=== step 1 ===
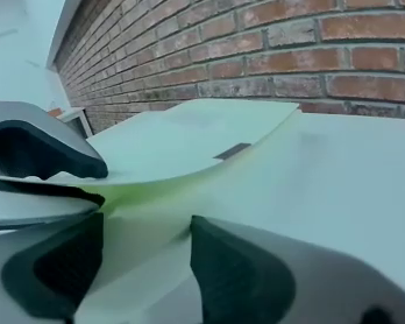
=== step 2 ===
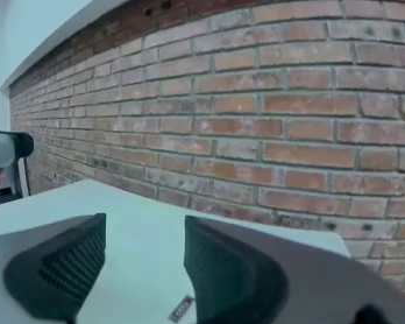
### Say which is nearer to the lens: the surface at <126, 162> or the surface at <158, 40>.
The surface at <158, 40>.

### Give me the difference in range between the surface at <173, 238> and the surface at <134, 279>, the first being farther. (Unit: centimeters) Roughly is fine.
About 12 centimeters.

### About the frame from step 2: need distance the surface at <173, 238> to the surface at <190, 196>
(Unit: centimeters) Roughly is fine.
About 21 centimeters.

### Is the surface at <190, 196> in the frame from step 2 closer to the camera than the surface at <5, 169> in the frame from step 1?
No.

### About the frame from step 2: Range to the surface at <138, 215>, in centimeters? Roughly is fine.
About 45 centimeters.

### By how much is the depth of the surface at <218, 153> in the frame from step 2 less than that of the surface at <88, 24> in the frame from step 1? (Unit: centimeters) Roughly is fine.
21 centimeters.

